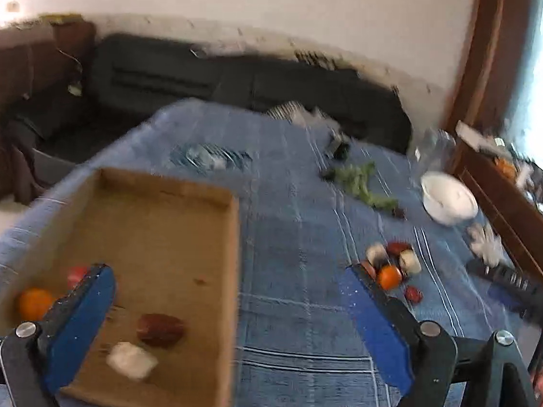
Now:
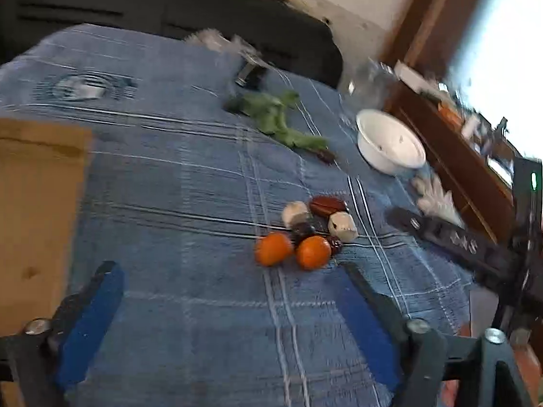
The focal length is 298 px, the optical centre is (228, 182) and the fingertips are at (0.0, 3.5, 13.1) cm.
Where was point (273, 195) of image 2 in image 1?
[361, 240]
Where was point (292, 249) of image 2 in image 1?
[374, 276]
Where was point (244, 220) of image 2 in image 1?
[342, 256]
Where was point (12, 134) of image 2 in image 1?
[168, 188]
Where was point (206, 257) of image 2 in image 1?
[317, 279]
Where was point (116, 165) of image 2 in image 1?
[250, 217]
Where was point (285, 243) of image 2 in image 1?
[369, 272]
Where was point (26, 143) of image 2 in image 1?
[179, 195]
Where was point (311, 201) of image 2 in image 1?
[386, 244]
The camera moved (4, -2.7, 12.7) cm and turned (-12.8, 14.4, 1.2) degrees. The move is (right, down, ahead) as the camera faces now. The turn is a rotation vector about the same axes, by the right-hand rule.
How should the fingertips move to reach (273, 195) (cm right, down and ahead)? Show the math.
Same point in image 1: (361, 240)
Lens distortion: too large to triangulate
Depth ≈ 33.6 cm
Right of the camera = (x - centre x) × depth / focal length = (273 - 228) × 33.6 / 298 = 5.1 cm
Down from the camera = (y - centre y) × depth / focal length = (195 - 182) × 33.6 / 298 = 1.5 cm
From the fingertips = (right, down, depth) - fingertips = (5.1, 1.5, 33.6) - (0.0, 3.5, 13.1) = (5.1, -2.0, 20.5) cm
Between the fingers? no
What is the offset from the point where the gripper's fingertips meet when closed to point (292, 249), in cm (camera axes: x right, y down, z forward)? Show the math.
Same point in image 1: (374, 276)
Lens distortion: too large to triangulate
Depth ≈ 25.7 cm
Right of the camera ≈ 5.8 cm
Down from the camera ≈ 6.0 cm
From the fingertips = (right, down, depth) - fingertips = (5.8, 6.0, 25.7) - (0.0, 3.5, 13.1) = (5.8, 2.5, 12.6) cm
Between the fingers? no
